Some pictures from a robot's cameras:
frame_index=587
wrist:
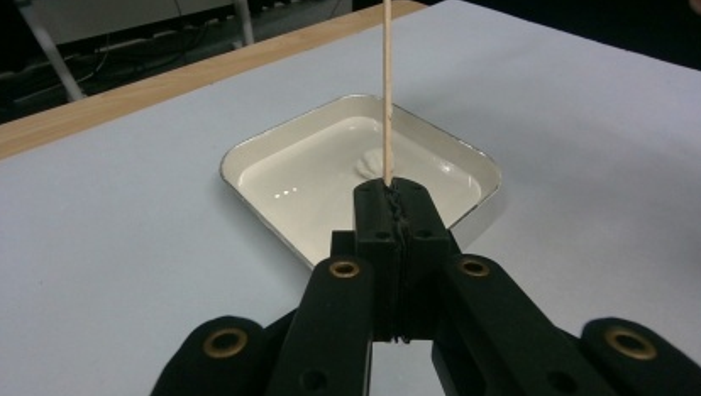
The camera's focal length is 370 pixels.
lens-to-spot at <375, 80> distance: 0.370 m
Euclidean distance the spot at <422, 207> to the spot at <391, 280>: 0.022 m
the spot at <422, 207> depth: 0.091 m
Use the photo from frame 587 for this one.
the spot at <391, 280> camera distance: 0.078 m
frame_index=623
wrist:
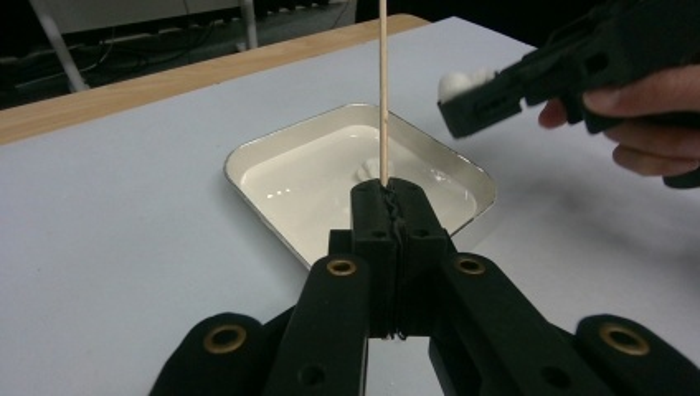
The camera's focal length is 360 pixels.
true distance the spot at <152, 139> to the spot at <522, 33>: 0.849 m
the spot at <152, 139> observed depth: 0.289 m
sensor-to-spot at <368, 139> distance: 0.307 m
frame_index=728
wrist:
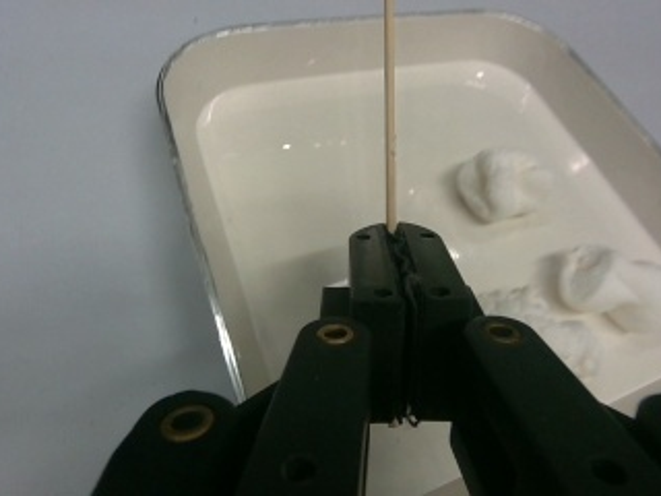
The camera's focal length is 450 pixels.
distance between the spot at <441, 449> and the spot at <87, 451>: 0.078 m
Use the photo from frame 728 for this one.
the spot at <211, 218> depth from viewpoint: 0.123 m
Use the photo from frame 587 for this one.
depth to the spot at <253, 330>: 0.060 m
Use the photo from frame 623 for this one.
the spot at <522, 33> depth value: 0.829 m
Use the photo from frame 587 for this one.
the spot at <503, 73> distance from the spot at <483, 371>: 0.390 m
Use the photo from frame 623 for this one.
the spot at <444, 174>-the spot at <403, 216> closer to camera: the spot at <403, 216>
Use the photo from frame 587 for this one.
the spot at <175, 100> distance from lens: 0.341 m
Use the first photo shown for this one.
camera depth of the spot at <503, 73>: 0.384 m
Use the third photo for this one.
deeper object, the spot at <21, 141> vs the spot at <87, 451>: the spot at <21, 141>
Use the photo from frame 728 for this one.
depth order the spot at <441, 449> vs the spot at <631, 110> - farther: the spot at <631, 110>
